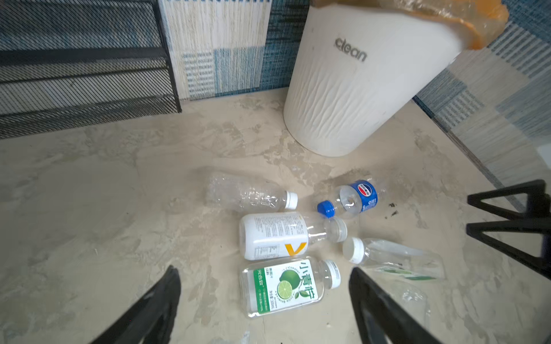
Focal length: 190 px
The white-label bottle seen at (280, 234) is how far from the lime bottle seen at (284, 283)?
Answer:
6.8 cm
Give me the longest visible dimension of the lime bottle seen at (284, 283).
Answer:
15.6 cm
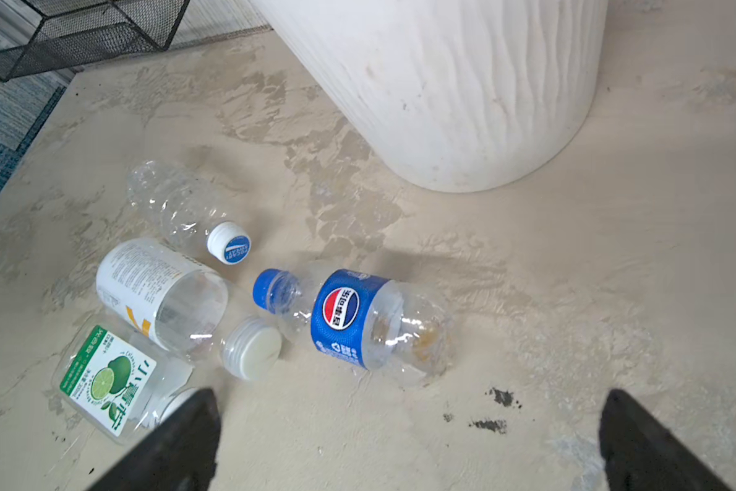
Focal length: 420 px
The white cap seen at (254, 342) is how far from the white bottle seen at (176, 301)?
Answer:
8.2 cm
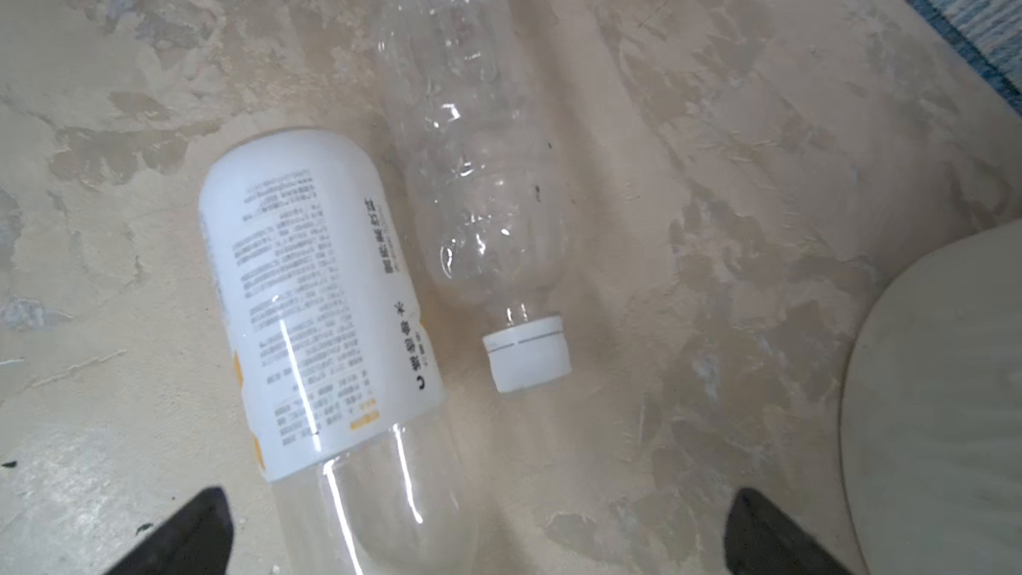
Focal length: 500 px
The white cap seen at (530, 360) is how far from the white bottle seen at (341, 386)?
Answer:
6.6 cm
